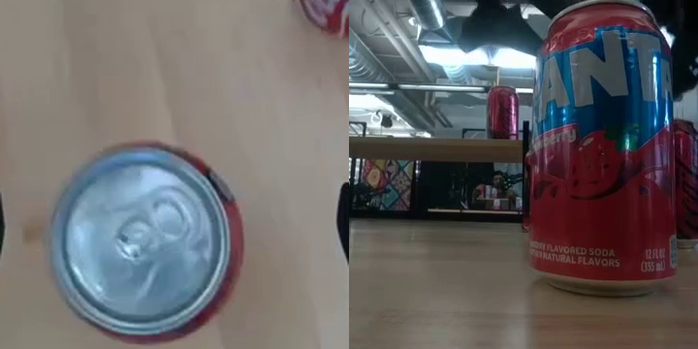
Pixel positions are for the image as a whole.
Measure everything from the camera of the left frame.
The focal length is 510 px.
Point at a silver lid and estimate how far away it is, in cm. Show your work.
Pixel: (142, 240)
Endpoints: (145, 142), (145, 343)
Apparent size = 343 - 142 = 201 px
Physical size ≈ 5.9 cm
Depth = focal length × physical size / apparent size = 510 × 5.9 / 201 = 15.0 cm
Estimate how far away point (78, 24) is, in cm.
30.6
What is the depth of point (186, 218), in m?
0.15
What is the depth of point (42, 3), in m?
0.31
